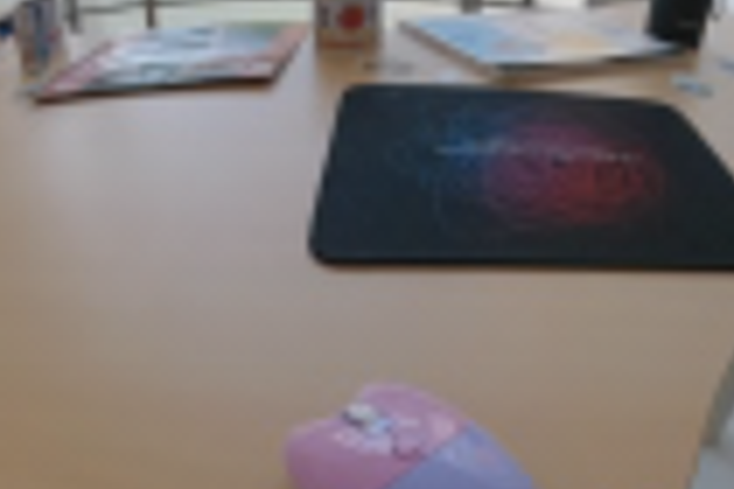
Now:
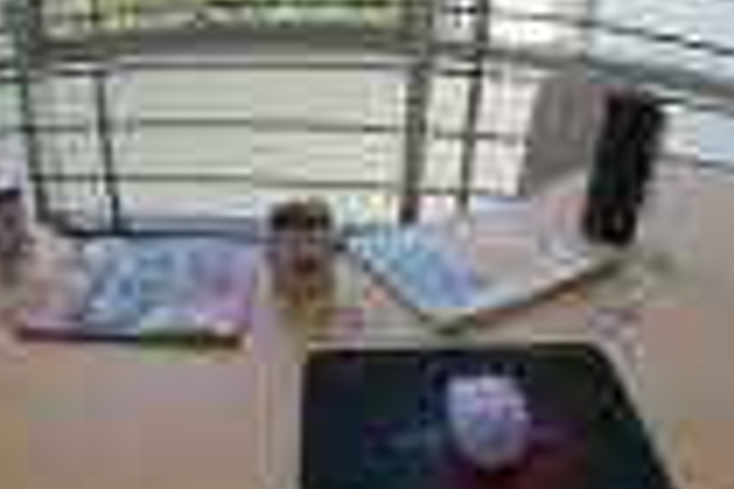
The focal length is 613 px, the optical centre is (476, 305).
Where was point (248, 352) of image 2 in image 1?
[282, 93]
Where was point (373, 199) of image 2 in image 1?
hidden
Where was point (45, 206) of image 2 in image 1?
hidden
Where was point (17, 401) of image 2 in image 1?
[21, 146]
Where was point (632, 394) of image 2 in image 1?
[711, 145]
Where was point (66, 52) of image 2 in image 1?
out of view
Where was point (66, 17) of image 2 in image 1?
out of view
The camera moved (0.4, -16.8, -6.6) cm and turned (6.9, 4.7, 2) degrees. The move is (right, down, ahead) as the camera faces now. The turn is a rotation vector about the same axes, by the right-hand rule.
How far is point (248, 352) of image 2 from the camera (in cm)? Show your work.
Match in image 1: (282, 93)
Lens distortion: too large to triangulate
Depth by eye ≈ 56.0 cm
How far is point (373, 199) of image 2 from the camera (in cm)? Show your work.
Match in image 1: hidden, so can't triangulate
Depth by eye ≈ 207.2 cm
